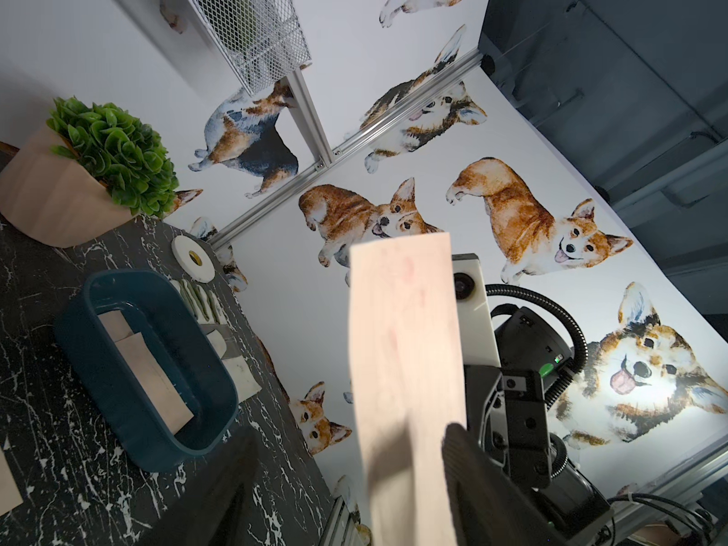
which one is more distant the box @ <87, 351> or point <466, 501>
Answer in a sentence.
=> Of the box @ <87, 351> and point <466, 501>, the more remote from the camera is the box @ <87, 351>.
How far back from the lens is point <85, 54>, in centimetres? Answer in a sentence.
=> Point <85, 54> is at a depth of 38.7 centimetres.
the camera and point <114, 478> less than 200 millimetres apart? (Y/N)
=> N
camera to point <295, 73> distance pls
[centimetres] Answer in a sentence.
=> The z-distance from the camera to point <295, 73> is 56.2 centimetres.
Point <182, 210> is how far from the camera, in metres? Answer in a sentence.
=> Point <182, 210> sits 0.730 metres from the camera.
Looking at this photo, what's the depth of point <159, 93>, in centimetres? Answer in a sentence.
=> Point <159, 93> is at a depth of 48.3 centimetres.
